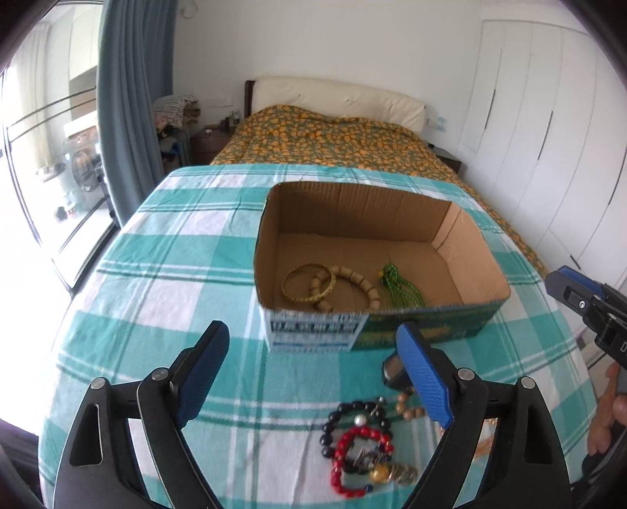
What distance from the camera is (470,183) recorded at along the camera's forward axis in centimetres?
218.9

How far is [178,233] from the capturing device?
0.370 metres

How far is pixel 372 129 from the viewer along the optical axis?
6.176 feet

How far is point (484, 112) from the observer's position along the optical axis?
1735 mm

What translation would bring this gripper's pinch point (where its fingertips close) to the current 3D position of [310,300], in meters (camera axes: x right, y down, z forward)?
(0.000, 0.014, 0.150)

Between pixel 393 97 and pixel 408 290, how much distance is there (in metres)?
2.297

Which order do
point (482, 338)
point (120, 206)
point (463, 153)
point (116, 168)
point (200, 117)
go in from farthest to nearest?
point (463, 153), point (200, 117), point (120, 206), point (116, 168), point (482, 338)

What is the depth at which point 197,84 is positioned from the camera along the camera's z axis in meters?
1.725

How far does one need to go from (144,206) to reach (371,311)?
0.498 m

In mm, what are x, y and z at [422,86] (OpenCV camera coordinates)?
(1150, -1787, 1833)

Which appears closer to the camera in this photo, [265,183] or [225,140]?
[265,183]

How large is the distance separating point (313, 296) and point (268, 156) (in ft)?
4.595

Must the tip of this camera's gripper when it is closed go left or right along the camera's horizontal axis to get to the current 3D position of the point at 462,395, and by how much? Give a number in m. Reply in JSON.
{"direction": "right", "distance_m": 0.051}

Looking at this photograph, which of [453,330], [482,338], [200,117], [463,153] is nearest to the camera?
[453,330]

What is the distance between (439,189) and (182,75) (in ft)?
8.316

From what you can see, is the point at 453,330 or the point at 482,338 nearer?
the point at 453,330

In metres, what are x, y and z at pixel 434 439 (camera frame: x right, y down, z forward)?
(0.126, 0.185, 0.173)

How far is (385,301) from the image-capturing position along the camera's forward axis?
30.0 centimetres

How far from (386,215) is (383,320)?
0.691 ft

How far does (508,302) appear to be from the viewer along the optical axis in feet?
1.038

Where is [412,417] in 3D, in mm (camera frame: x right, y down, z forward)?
(102, 159, 190)

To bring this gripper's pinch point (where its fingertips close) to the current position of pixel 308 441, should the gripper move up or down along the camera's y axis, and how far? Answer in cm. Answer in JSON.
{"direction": "down", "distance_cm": 13.2}

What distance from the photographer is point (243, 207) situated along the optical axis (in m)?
0.440

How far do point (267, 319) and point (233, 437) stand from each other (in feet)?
0.400

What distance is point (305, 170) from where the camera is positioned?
595mm

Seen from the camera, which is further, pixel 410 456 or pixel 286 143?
pixel 286 143

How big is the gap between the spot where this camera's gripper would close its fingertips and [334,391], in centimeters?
13.2
